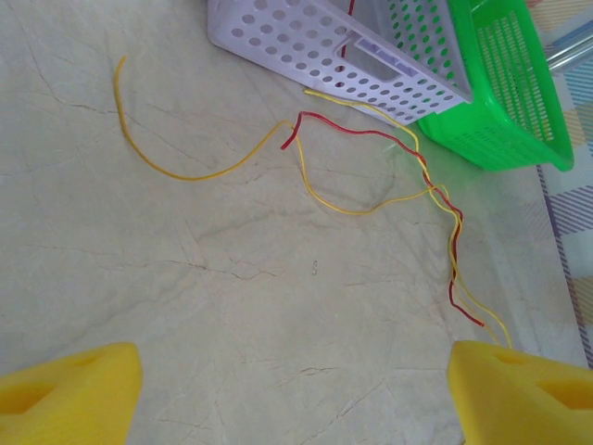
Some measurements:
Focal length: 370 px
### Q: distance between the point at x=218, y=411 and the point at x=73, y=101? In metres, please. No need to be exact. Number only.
0.19

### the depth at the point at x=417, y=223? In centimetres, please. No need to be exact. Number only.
38

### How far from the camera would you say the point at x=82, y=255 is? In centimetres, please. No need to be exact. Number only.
18

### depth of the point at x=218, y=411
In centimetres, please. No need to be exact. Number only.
20

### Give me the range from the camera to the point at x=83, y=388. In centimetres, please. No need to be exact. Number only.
7

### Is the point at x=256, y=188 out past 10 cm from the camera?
yes

